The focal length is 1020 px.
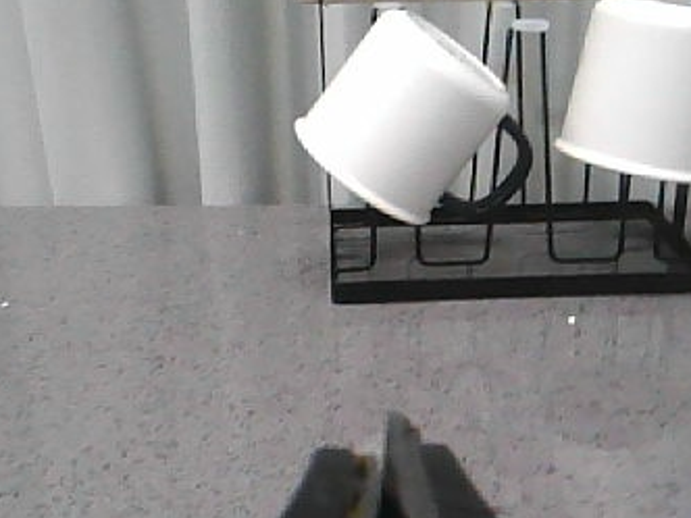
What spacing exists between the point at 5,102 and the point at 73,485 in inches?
15.79

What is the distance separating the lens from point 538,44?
2.042 feet

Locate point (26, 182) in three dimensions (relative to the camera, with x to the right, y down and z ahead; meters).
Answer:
(-0.241, -0.058, 0.787)

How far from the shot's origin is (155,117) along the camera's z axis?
77.1 centimetres

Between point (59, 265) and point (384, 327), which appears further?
point (59, 265)

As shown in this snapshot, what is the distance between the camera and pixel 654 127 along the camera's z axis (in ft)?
1.752

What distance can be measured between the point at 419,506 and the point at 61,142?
71.3cm

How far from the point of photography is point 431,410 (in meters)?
0.493

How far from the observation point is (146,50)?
750 millimetres

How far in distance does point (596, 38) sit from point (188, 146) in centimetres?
34.2

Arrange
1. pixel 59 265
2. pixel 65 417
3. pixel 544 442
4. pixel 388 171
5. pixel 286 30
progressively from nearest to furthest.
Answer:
pixel 544 442 < pixel 65 417 < pixel 388 171 < pixel 59 265 < pixel 286 30

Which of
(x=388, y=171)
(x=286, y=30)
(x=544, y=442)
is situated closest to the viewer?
(x=544, y=442)

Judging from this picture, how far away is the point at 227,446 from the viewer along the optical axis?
18.54 inches

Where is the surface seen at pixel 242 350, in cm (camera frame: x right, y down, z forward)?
(-5.6, 5.0, 55.9)

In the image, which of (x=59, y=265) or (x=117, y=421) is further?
(x=59, y=265)

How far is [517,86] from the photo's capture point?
0.635 m

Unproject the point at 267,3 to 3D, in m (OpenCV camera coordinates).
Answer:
(-0.055, -0.182, 0.739)

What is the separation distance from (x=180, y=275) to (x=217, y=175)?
5.28 inches

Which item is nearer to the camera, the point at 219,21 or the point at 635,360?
the point at 635,360

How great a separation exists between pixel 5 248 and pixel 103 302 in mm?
126

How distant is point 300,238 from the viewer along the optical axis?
0.710m

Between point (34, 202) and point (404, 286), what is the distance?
0.334 m

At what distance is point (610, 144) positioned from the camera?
545mm
